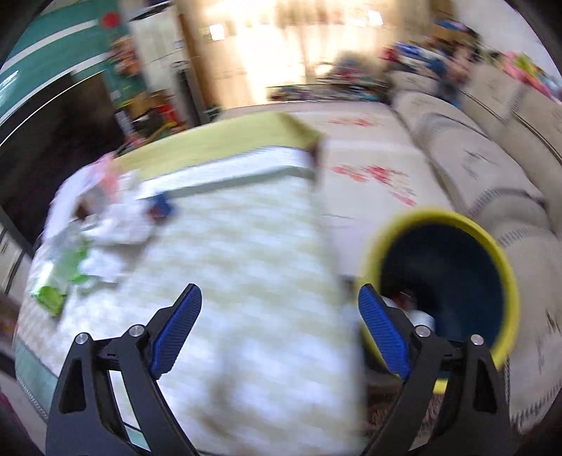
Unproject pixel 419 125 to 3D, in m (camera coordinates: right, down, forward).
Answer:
(0.883, -0.650, 1.019)

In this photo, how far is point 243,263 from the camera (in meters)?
0.19

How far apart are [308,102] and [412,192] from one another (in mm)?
1547

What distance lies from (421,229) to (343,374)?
221 mm

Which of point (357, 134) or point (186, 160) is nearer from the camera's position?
point (186, 160)

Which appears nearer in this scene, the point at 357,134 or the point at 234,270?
the point at 234,270

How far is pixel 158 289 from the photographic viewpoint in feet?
0.59

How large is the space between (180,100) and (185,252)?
242.7 cm

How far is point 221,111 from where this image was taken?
234.3 cm

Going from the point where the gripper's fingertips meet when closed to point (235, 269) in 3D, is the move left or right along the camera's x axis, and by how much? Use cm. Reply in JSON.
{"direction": "left", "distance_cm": 3.9}

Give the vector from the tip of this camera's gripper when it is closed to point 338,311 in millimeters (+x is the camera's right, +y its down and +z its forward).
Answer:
(46, 27, 26)

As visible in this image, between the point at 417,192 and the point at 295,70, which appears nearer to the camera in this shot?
the point at 417,192

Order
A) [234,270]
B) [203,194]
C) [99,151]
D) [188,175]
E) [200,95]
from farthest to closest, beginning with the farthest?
[200,95] → [99,151] → [188,175] → [203,194] → [234,270]

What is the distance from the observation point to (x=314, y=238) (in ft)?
0.65

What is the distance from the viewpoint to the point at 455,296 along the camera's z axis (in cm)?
24.3

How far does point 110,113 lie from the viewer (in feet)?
4.27

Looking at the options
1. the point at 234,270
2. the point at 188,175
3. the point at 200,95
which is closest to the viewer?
the point at 234,270

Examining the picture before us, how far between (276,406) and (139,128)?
2212 millimetres

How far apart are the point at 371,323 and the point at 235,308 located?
4.23 inches

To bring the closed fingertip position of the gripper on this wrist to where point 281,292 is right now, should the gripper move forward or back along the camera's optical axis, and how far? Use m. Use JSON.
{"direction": "forward", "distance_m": 0.036}

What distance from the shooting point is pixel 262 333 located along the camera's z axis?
0.15m

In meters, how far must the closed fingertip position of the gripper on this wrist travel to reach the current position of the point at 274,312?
0.04

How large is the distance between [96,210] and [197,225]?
0.16 metres

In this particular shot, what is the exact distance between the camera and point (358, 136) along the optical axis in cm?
131.7

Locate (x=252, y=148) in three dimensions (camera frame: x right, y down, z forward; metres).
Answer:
(-0.038, -0.121, 0.306)

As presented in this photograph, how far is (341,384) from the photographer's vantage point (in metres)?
0.11

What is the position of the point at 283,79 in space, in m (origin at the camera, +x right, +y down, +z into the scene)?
(0.070, -1.805, 2.147)
